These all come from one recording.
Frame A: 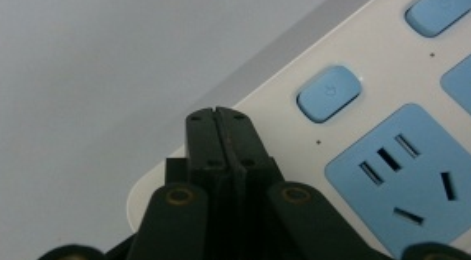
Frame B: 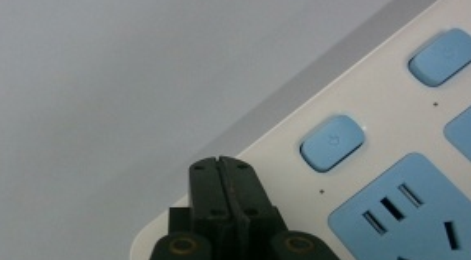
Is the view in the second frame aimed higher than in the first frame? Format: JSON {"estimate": "yes"}
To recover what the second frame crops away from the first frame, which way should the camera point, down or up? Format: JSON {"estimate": "down"}
